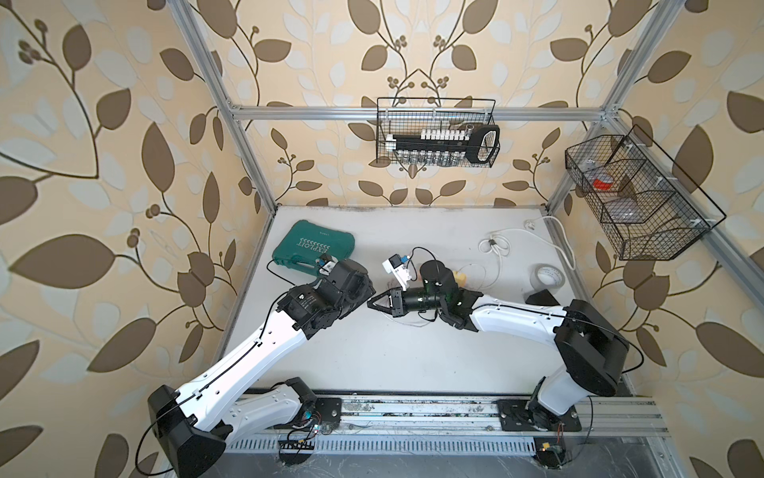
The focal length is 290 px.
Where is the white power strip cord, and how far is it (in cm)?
(549, 228), 118.1 cm
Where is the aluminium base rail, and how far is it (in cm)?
(366, 426), 73.9 cm
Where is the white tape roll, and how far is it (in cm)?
(542, 276), 100.8 cm
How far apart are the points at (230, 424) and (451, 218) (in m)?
0.967
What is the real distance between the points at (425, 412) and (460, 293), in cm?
34.3
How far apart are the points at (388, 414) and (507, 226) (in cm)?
79.8
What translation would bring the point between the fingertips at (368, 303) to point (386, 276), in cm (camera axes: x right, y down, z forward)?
4.7, -7.3, -2.1
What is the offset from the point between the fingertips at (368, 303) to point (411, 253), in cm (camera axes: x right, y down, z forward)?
10.7, -12.8, -3.7
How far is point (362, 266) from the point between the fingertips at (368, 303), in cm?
18.7
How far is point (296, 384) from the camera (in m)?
0.673
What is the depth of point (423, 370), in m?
0.827
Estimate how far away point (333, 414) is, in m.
0.749
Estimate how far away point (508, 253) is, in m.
1.074
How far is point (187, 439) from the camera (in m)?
0.368
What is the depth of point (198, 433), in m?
0.387
